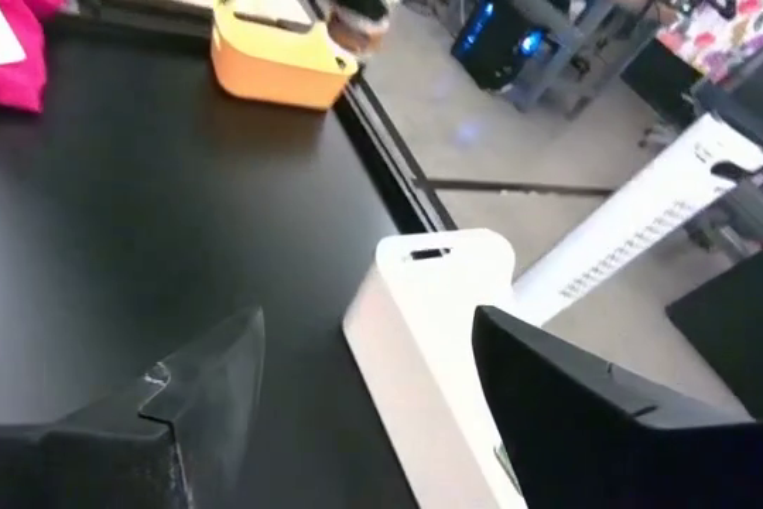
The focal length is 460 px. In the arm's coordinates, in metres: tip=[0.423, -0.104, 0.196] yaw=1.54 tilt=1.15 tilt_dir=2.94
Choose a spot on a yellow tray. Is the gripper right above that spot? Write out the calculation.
Yellow tray: at (274, 57)
Going straight down, the gripper lands: below the picture
Gap right in the picture ≈ -0.029 m
Gap up in the picture ≈ 0.411 m
Picture right, in the arm's axes = (cos(yaw), sin(yaw)) = (cos(1.54), sin(1.54)) = (0.031, 1.000)
Picture up, in the arm's axes = (-sin(yaw), cos(yaw)) = (-1.000, 0.031)
Move = gap right × picture right + gap up × picture up = -0.029 × (0.031, 1.000) + 0.411 × (-1.000, 0.031) = (-0.412, -0.016) m
New position = tip + move = (0.423, -0.104) + (-0.412, -0.016) = (0.011, -0.120) m
Distance to move = √((-0.412)² + (-0.016)²) = 0.412 m
Lined up (within 0.02 m)? 0.412 ≥ 0.02, so no
